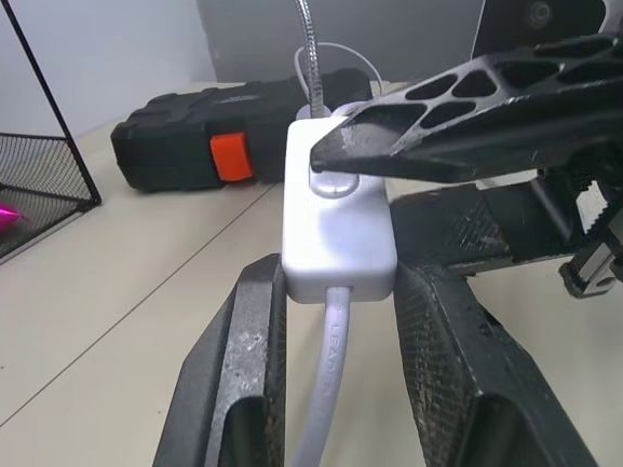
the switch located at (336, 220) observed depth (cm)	9.0
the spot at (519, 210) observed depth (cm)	13.5
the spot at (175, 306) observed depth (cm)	27.1
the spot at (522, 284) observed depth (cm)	23.4
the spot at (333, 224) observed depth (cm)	9.0
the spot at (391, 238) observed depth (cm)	8.6
